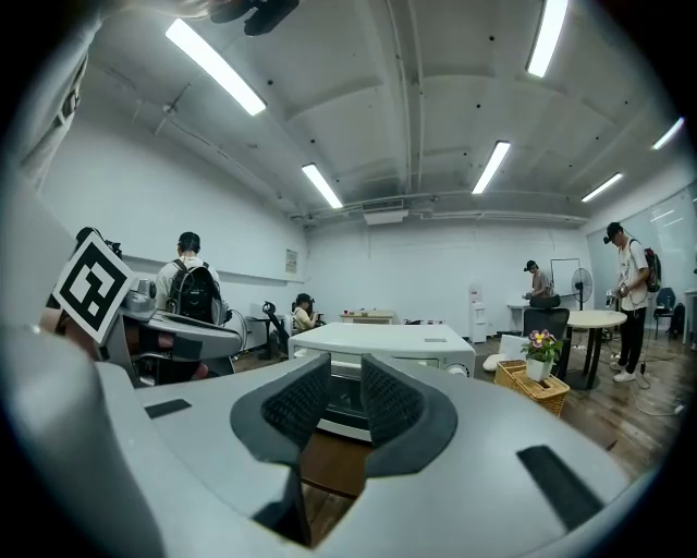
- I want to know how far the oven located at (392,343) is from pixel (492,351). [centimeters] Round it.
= 329
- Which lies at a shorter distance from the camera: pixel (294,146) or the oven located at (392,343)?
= oven located at (392,343)
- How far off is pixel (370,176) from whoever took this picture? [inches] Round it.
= 118
